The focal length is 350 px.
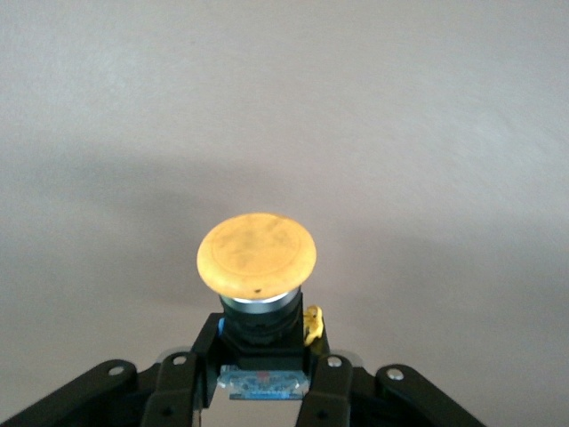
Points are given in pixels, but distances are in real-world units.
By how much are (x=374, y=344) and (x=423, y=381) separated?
156 mm

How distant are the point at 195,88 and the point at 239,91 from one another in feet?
0.10

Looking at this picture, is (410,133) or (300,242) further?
(410,133)

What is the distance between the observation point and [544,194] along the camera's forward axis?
0.23m

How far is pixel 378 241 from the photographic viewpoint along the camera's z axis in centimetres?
24.0

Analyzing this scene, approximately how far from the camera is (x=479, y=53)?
0.703 ft

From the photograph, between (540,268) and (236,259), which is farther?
(540,268)

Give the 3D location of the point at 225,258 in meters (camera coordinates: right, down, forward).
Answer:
(-0.019, 0.013, 0.106)

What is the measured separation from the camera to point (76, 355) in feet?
0.88

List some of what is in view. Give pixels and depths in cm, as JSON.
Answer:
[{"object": "button", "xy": [256, 256], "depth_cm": 10.6}]

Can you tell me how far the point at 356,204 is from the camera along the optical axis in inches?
9.29

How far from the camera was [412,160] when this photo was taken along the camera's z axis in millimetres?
228

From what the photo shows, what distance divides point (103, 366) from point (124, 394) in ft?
0.04

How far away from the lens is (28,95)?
0.23m

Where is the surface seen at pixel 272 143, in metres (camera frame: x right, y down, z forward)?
(-0.010, -0.049, 0.231)

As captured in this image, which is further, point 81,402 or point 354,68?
point 354,68

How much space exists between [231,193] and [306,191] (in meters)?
0.05

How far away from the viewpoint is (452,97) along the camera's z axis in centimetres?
22.0
